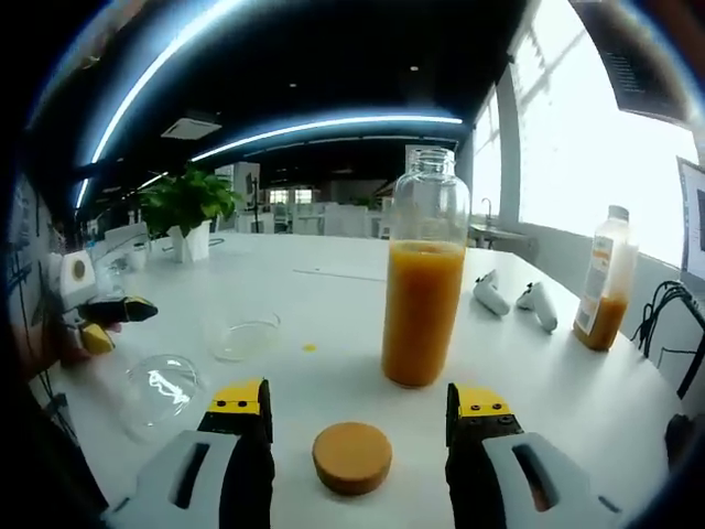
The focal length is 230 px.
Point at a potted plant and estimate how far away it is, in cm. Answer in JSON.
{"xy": [180, 206], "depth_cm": 51.3}
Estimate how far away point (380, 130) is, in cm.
422.1
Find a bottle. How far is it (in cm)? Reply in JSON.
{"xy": [432, 198], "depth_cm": 16.1}
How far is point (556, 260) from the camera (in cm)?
106.2
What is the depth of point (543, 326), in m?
0.292
